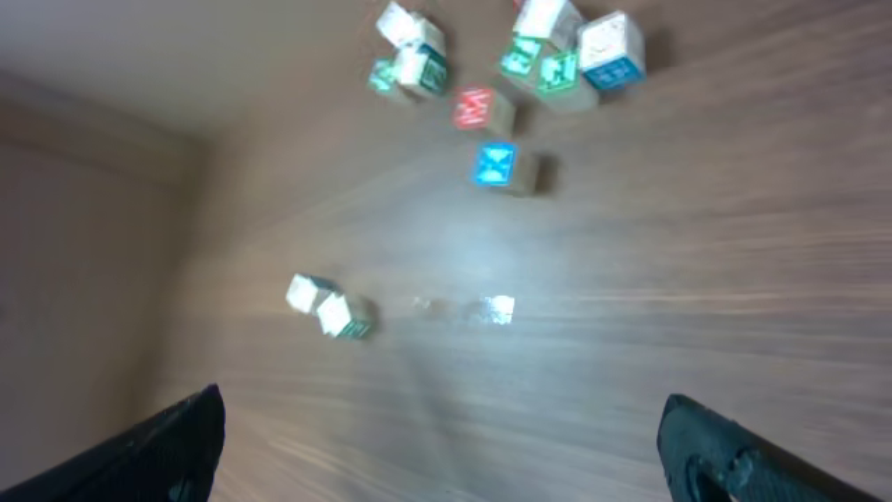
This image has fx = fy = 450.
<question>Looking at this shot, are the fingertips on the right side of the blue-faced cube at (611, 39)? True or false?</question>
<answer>false</answer>
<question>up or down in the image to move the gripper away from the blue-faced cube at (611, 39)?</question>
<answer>down</answer>
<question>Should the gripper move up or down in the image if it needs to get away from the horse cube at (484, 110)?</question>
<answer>down</answer>
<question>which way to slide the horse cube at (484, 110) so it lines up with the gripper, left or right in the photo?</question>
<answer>left</answer>
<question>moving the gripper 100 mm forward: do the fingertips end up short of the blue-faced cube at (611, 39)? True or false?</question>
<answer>true</answer>
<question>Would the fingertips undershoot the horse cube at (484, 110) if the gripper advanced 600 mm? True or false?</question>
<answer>false</answer>
